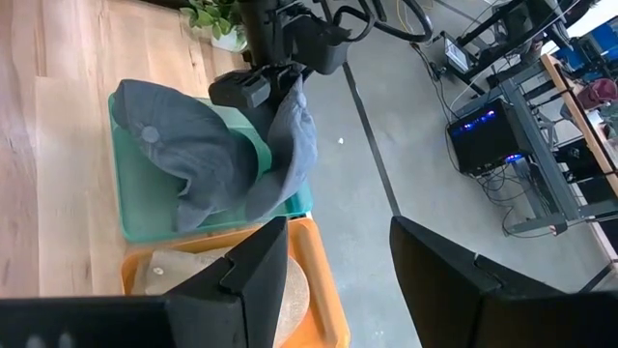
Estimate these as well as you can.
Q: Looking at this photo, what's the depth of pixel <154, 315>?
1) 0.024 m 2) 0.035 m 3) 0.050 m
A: 2
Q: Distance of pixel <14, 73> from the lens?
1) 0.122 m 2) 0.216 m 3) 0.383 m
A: 3
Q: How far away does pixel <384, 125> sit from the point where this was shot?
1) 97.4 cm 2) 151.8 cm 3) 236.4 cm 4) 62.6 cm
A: 3
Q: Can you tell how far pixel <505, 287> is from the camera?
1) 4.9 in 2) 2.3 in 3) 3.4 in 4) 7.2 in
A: 2
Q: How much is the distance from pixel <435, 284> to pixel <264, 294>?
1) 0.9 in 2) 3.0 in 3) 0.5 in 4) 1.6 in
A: 4
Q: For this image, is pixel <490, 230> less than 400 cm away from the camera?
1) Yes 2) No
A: 1
